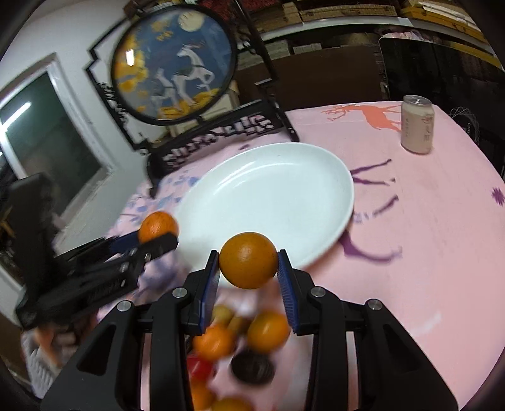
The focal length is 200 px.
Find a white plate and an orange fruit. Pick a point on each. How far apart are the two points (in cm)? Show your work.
White plate: pixel (292, 193), depth ≈ 27.6 cm
Orange fruit: pixel (248, 257), depth ≈ 10.8 cm
Gap across the image ≈ 7.8 cm
Depth gap = 27.6 - 10.8 = 16.8 cm
Total distance = √(gap across the image² + depth gap²) = √(7.8² + 16.8²) = 18.5 cm
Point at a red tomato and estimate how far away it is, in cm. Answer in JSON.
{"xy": [200, 370], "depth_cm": 12.8}
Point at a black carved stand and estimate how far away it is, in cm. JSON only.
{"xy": [262, 116], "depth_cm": 42.2}
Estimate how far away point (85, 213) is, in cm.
93.2
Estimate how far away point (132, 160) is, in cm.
119.3
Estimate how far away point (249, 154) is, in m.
0.351
